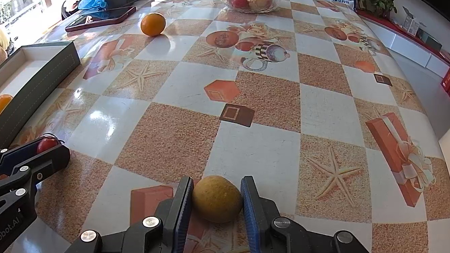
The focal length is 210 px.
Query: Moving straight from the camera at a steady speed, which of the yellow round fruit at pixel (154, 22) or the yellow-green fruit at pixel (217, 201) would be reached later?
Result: The yellow round fruit
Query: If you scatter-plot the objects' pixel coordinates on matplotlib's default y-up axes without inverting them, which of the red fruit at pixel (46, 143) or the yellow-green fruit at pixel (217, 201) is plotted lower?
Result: The red fruit
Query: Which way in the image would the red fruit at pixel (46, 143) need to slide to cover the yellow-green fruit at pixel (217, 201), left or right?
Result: Right
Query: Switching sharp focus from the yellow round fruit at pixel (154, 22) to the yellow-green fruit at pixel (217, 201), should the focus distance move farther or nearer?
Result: Nearer
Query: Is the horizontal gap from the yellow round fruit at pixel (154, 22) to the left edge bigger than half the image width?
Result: No
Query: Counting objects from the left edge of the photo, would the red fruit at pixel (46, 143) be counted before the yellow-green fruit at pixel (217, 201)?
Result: Yes
